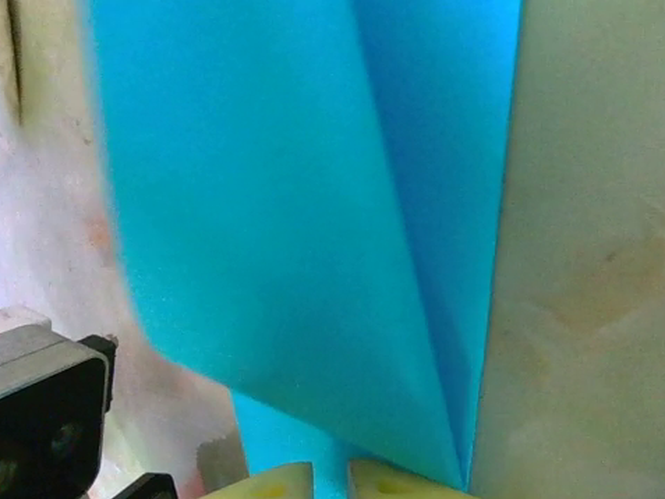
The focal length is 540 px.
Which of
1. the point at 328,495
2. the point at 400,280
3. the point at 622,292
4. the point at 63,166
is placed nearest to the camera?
the point at 622,292

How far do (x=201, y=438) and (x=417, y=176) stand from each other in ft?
0.416

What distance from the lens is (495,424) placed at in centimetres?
7.8

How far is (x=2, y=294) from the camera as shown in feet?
1.352

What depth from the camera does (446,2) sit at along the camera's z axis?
67 millimetres

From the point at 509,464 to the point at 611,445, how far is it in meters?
0.017

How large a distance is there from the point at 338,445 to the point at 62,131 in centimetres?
15.7

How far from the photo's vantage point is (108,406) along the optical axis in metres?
0.140

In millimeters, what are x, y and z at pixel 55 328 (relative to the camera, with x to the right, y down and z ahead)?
(-154, 44, 294)

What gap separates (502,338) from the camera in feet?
0.241

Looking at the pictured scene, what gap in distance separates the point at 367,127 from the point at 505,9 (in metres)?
0.024

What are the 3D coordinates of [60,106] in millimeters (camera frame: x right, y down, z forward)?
(-96, -50, 190)

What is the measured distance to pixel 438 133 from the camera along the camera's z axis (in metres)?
0.072

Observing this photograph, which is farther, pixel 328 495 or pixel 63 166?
pixel 63 166

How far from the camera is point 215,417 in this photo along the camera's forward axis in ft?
0.508

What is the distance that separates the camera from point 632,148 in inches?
2.21

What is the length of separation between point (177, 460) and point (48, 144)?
13.2 cm

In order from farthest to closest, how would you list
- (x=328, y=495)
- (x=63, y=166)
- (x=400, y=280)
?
(x=63, y=166), (x=328, y=495), (x=400, y=280)

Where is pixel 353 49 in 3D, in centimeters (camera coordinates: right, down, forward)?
(0.3, -2.8, 7.8)

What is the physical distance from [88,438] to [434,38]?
12.4 cm

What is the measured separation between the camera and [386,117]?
7.7 centimetres

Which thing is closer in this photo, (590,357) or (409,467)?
(590,357)
